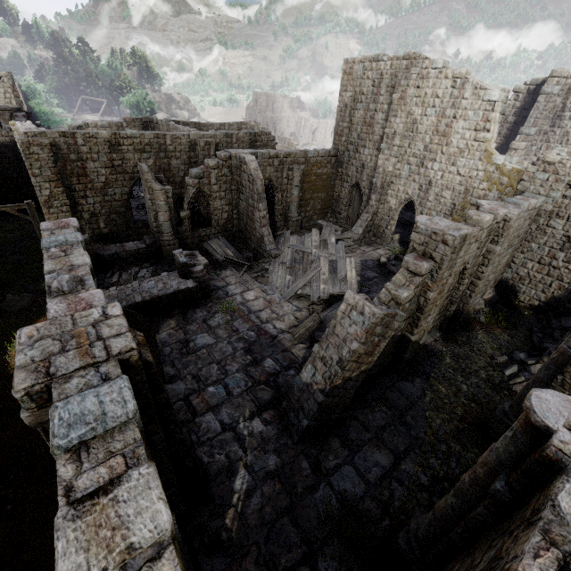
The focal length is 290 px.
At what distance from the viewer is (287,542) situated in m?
6.95

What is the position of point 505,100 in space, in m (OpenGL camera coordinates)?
(12.04, 10.13, -15.62)

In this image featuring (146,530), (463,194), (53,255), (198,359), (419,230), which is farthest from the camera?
(463,194)

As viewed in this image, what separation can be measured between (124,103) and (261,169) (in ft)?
240

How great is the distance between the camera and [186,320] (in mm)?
13484

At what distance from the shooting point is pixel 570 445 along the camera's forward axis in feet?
10.3

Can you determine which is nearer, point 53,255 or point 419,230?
point 53,255

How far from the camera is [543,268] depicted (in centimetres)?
1514

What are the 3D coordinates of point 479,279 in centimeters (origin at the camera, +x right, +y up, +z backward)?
(856, 26, -1259)

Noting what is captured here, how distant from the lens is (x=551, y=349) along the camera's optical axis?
11.6 m

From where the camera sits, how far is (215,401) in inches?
393

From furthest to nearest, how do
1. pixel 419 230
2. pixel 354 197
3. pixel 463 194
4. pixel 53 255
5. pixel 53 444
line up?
pixel 354 197, pixel 463 194, pixel 419 230, pixel 53 255, pixel 53 444

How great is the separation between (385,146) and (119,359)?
21.5 metres

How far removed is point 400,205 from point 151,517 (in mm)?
22136

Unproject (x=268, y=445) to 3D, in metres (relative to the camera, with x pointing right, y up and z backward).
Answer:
(-0.54, -4.95, -8.82)

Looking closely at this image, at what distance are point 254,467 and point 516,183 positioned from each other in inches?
718

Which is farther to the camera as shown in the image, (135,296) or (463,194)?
(463,194)

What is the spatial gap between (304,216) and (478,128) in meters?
12.8

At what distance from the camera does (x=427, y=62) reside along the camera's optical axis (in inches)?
664

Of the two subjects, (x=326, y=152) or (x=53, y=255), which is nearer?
(x=53, y=255)

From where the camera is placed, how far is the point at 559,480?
2.91 meters

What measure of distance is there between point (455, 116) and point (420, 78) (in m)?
3.39

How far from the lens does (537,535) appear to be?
2.48m
